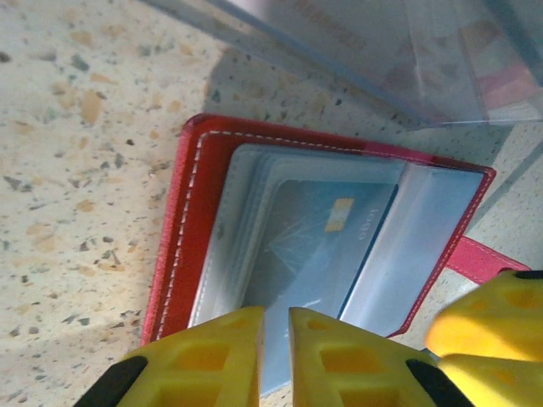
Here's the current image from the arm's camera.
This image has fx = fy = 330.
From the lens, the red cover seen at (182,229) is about 7 centimetres away.
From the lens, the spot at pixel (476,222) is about 20 centimetres away.
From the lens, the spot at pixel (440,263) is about 17 centimetres away.
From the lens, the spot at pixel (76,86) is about 6 centimetres away.
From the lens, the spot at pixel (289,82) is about 8 centimetres away.
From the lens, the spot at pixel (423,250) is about 15 centimetres away.
